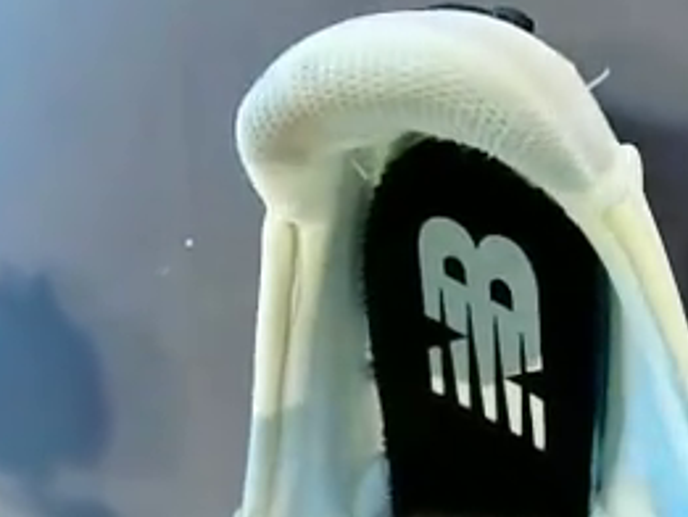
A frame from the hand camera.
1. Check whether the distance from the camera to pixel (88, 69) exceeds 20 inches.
No
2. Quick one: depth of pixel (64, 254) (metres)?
The depth is 0.236 metres.
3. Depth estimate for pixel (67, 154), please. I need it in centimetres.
The depth is 23.4 centimetres.
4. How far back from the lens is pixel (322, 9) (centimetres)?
Roughly 18.9 centimetres.
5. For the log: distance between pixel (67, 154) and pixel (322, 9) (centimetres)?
About 13.2 centimetres.
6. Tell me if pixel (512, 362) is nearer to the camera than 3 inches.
No
